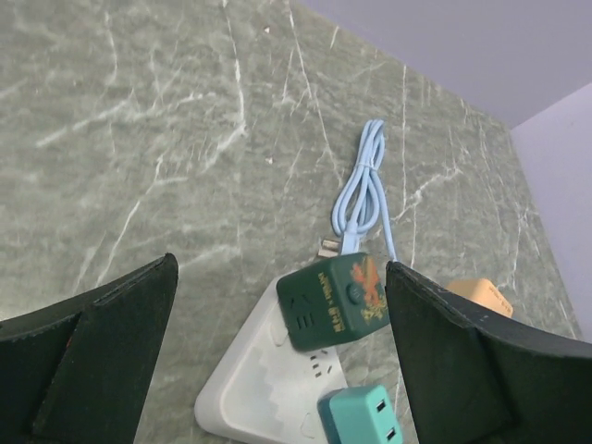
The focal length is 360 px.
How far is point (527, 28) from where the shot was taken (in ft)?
1.88

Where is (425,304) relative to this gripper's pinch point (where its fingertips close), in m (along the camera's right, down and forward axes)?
(0.043, 0.005, -0.046)

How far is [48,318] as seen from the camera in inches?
3.30

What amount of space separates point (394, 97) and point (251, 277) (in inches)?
15.79

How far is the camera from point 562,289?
24.91 inches

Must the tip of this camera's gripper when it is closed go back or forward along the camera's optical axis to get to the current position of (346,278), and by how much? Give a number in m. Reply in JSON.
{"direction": "forward", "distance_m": 0.092}

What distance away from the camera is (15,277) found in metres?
0.22

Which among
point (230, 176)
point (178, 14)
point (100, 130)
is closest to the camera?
point (100, 130)

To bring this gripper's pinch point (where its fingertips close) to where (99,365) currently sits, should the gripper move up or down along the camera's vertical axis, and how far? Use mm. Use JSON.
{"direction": "down", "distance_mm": 19}

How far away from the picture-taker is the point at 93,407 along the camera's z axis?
9.0cm

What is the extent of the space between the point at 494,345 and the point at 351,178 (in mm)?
344

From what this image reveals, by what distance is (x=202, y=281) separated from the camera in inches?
11.23

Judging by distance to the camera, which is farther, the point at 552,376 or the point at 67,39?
the point at 67,39

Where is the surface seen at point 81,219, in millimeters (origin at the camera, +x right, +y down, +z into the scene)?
(-151, -3, 255)

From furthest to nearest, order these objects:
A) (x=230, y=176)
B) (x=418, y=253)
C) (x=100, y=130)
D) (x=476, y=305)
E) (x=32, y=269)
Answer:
1. (x=418, y=253)
2. (x=230, y=176)
3. (x=100, y=130)
4. (x=32, y=269)
5. (x=476, y=305)

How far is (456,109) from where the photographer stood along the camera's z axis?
2.212 feet

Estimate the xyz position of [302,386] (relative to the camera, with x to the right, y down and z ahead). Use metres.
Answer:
(0.005, 0.116, 0.258)

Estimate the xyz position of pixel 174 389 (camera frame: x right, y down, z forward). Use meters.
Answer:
(-0.082, 0.113, 0.245)

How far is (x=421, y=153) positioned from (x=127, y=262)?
442mm

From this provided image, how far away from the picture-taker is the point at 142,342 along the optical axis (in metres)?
0.12

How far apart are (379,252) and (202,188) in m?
0.21

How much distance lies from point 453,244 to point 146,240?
15.76 inches

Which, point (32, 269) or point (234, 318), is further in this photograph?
point (234, 318)

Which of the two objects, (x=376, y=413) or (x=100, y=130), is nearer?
(x=376, y=413)

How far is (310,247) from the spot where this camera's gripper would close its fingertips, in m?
0.21

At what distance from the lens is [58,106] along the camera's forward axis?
276 millimetres

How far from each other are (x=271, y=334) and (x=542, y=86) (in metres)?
0.74
